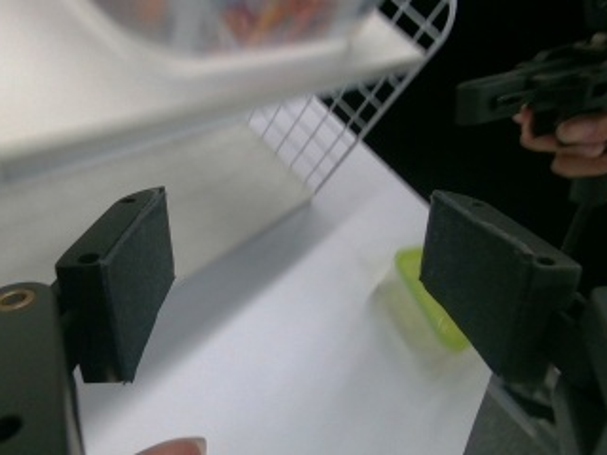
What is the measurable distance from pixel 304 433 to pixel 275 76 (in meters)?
0.257

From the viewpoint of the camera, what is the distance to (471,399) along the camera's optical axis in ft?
1.404

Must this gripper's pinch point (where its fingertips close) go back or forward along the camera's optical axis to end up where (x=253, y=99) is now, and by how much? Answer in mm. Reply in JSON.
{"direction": "forward", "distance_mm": 86}

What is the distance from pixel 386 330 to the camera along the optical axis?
425 mm

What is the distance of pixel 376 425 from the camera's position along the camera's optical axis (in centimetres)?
35.2

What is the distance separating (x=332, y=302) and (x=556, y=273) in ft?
1.135

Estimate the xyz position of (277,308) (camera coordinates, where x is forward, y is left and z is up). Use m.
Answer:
(0.372, 0.024, -0.073)

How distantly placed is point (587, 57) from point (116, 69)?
0.293m

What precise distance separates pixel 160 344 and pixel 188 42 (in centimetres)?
21.7

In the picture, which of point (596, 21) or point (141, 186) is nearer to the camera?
point (596, 21)

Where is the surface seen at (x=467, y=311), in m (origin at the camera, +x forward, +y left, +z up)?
(0.091, -0.035, -0.018)

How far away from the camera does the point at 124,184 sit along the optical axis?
344mm

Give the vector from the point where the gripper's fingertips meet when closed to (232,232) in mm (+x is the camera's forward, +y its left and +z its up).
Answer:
(271, 63, -9)

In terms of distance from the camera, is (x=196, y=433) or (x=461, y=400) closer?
(x=196, y=433)

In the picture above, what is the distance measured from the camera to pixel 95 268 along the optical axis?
0.070 meters

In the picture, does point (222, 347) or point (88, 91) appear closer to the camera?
point (88, 91)

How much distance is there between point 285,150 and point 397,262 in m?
0.204

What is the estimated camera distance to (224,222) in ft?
1.248

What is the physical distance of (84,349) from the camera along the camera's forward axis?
7.3cm

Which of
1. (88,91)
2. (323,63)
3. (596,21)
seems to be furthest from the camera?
(596,21)

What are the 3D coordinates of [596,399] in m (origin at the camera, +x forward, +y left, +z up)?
(0.066, -0.045, -0.026)

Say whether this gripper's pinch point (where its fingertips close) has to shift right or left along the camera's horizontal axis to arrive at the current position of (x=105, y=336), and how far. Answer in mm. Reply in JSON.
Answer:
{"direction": "left", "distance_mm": 33}

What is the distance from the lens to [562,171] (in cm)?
33.2

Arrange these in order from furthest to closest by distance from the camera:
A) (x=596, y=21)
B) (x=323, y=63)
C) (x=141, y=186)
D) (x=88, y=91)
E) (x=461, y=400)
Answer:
(x=461, y=400) → (x=141, y=186) → (x=596, y=21) → (x=323, y=63) → (x=88, y=91)

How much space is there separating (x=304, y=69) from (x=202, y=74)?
7.3 cm

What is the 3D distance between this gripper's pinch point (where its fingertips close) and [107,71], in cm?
9.6

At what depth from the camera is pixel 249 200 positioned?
41.5cm
